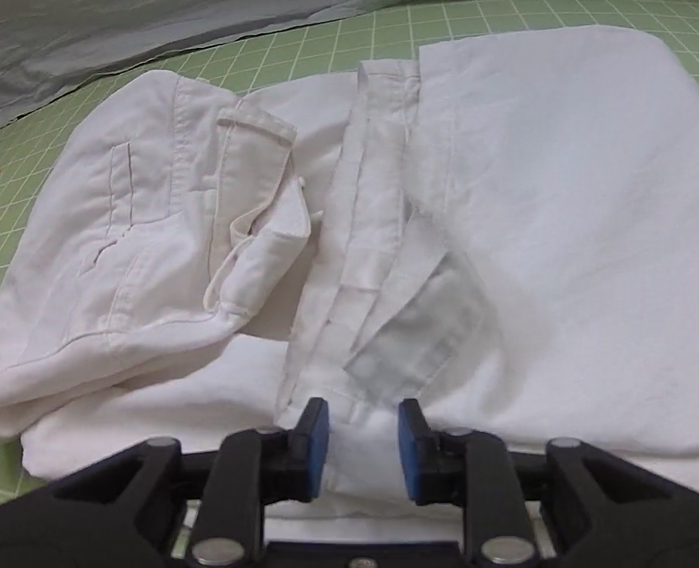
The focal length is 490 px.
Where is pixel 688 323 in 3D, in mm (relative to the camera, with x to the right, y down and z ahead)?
(142, 16, 172)

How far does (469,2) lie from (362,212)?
0.37 metres

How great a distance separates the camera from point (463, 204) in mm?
242

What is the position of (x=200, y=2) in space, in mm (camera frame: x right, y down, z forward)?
(-183, -338, 510)

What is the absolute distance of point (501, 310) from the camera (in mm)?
201

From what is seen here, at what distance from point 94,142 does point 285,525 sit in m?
0.26

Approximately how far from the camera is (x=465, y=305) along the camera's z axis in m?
0.17

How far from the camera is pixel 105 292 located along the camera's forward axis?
0.689 feet

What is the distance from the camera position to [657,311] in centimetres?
18.1

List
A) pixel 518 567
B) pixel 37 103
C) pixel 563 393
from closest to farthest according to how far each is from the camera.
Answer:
pixel 518 567, pixel 563 393, pixel 37 103

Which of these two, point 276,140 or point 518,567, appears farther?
point 276,140

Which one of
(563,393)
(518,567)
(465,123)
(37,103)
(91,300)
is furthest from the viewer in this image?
(37,103)

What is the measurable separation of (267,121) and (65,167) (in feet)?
0.50

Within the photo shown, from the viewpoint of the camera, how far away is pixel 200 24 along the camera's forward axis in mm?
529

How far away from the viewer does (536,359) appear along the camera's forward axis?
18.4 cm

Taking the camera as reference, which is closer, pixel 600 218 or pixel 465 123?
pixel 600 218

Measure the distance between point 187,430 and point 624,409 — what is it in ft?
0.56

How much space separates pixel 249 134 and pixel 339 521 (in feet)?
0.66

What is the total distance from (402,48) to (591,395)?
0.36m

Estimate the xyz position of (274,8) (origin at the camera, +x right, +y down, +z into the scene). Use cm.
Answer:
(-9.0, -32.1, 51.0)

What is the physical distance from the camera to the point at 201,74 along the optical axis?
19.05 inches

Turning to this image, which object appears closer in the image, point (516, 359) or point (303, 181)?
point (516, 359)

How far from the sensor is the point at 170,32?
537 mm
